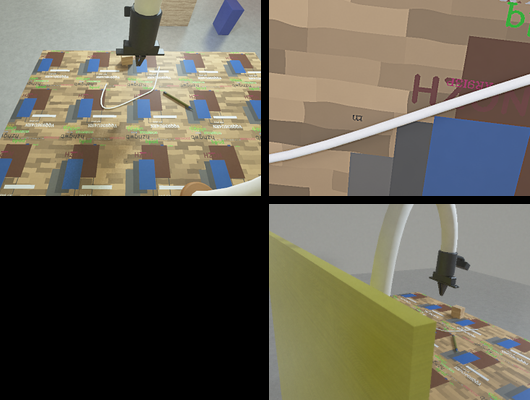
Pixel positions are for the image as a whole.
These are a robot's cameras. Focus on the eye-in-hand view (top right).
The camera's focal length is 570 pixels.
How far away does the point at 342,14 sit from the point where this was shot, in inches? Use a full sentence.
Looking through the camera, the point at 342,14 is about 8.9 inches away.
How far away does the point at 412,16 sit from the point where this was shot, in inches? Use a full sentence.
Looking through the camera, the point at 412,16 is about 8.8 inches away.
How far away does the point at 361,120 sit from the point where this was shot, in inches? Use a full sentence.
Looking through the camera, the point at 361,120 is about 9.9 inches away.
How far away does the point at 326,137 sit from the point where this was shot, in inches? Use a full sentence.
Looking through the camera, the point at 326,137 is about 10.1 inches away.
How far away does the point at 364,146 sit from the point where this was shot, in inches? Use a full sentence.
Looking through the camera, the point at 364,146 is about 10.1 inches away.
